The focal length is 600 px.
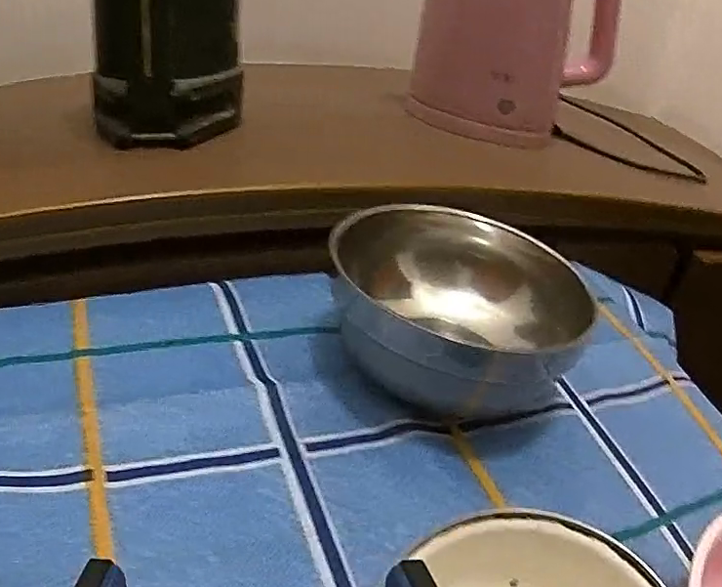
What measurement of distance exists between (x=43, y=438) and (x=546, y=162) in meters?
0.443

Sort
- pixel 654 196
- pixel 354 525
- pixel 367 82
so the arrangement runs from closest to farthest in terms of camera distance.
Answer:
pixel 354 525 < pixel 654 196 < pixel 367 82

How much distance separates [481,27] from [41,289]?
1.326 ft

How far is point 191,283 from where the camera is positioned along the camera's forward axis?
0.353 m

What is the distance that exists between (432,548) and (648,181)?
0.497m

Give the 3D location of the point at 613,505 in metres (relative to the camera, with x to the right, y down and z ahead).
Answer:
(0.118, 0.088, 0.243)

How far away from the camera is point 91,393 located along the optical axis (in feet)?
0.799

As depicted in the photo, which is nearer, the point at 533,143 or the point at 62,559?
the point at 62,559

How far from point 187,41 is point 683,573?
0.406 metres

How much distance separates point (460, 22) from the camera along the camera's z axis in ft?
1.585

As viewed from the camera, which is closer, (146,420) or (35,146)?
(146,420)

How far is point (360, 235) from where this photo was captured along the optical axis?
297 millimetres

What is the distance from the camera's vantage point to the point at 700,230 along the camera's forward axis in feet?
1.698

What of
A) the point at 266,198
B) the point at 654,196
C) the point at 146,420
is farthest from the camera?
the point at 654,196

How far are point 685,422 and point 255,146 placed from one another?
0.326 metres

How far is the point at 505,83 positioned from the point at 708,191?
0.917 ft

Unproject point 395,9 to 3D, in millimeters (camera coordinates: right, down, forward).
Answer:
(58, -371, 721)

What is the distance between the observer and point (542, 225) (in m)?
0.439

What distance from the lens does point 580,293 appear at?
0.923 feet

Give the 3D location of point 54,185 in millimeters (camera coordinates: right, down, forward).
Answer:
(-180, -73, 327)

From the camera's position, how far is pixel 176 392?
9.99 inches

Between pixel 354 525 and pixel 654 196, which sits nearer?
pixel 354 525

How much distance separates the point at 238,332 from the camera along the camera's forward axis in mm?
299
